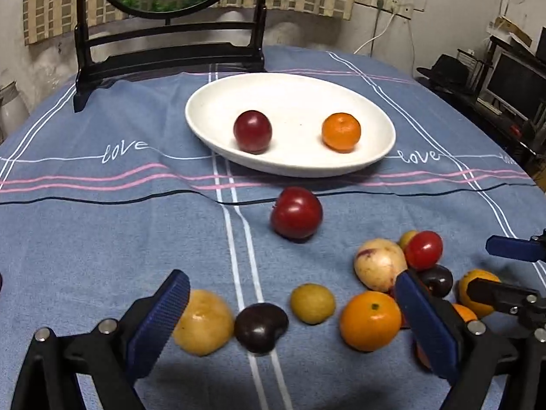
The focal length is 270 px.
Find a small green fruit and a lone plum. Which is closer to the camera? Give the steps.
Small green fruit: at (312, 303), depth: about 14.6 cm
Lone plum: at (297, 213), depth: about 18.7 cm
Compare the depths: 14.6 < 18.7
Closer: small green fruit
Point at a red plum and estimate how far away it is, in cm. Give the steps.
Position in the image: (251, 131)
Endpoints: (233, 132), (272, 132)
Apparent span = 272 - 233 = 39 px
Physical span: about 3.8 cm
Depth = focal length * physical span / apparent span = 270 * 3.8 / 39 = 26.3 cm
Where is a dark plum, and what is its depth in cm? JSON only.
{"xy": [259, 326], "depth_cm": 13.0}
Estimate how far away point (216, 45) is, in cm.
42.2
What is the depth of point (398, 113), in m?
0.406
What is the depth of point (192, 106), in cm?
28.2
